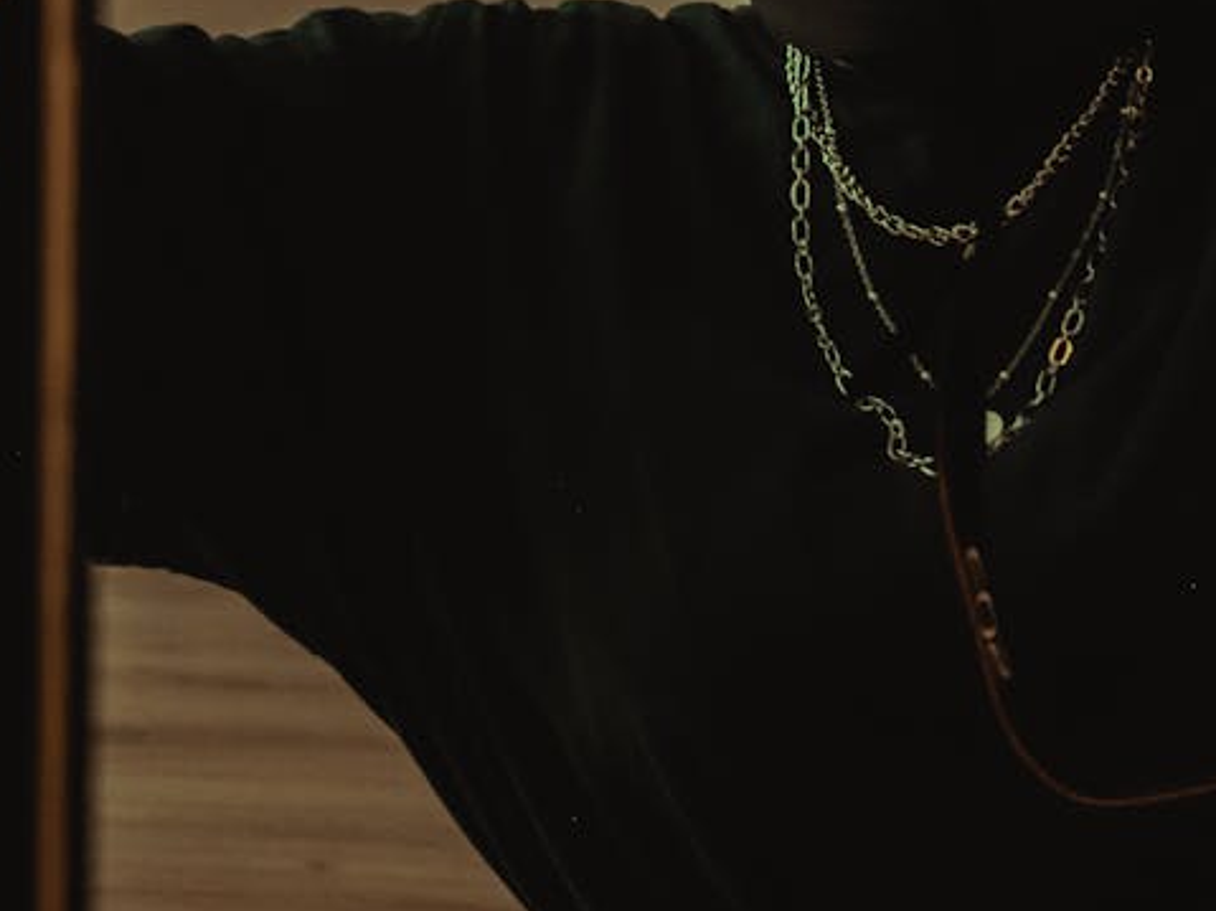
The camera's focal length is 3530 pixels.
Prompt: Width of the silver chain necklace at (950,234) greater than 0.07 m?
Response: yes

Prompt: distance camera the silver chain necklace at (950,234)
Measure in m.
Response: 1.26 m

